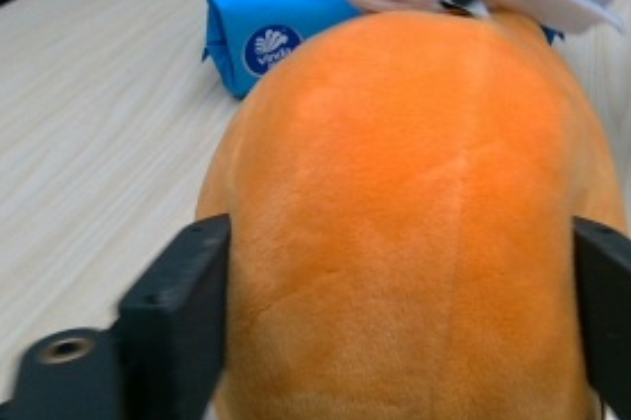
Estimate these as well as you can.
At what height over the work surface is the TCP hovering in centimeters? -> 7.8 centimeters
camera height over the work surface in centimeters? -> 16.3 centimeters
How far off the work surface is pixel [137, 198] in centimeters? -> 0.0 centimeters
